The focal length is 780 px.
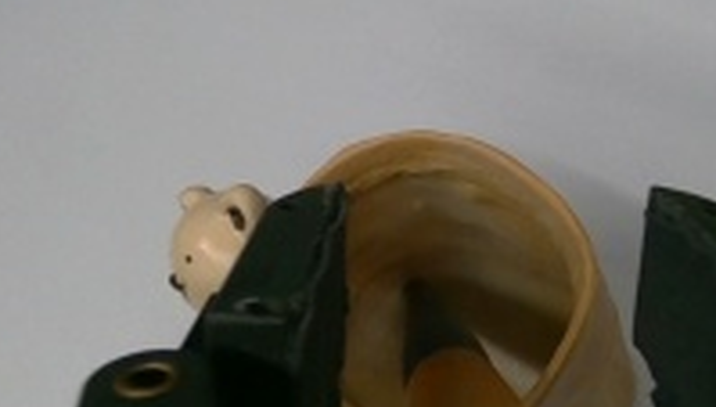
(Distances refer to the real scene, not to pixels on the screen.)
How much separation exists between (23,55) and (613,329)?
34.0 cm

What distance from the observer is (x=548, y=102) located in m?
0.26

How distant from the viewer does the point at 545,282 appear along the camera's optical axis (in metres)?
0.19

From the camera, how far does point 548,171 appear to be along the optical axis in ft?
0.81

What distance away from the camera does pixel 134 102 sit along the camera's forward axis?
347mm

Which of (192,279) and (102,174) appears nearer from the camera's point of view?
(192,279)

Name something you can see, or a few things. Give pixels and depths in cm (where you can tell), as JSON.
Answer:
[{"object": "black ferrule", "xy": [437, 325]}, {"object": "small bear-face knob", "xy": [217, 243], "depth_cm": 15.0}]

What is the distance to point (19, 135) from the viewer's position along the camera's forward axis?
368mm

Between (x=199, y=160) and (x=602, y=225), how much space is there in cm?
15.9

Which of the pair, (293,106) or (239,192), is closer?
(239,192)

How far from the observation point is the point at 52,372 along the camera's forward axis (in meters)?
0.29

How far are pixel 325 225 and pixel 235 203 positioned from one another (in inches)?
2.11

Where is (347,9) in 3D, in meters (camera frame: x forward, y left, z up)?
(0.326, 0.004, 0.081)

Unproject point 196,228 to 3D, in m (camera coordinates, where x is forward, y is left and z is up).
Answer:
(0.153, 0.031, -0.005)

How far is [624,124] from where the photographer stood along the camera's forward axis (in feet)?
0.81

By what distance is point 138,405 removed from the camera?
0.07m

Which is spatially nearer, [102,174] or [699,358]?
[699,358]

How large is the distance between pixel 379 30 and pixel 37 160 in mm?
162
